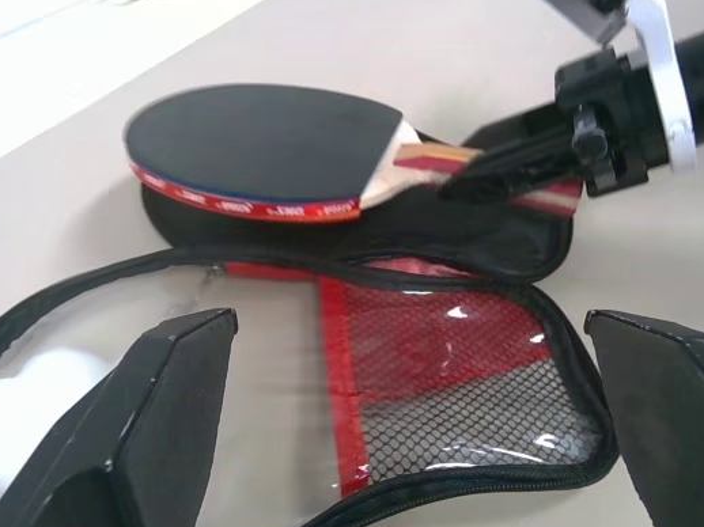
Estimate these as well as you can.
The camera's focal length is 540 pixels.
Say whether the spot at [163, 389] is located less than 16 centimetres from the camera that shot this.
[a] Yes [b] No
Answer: a
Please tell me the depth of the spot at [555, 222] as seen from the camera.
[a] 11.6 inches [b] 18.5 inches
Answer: a
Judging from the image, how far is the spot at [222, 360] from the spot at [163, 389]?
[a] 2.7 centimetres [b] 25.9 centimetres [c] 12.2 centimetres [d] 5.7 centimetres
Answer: a
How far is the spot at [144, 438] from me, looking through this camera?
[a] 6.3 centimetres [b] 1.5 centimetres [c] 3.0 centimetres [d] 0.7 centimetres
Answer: a
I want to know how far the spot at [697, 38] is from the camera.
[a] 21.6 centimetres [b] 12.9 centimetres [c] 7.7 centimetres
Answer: a
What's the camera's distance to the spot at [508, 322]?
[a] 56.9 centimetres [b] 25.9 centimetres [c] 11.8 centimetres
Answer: b
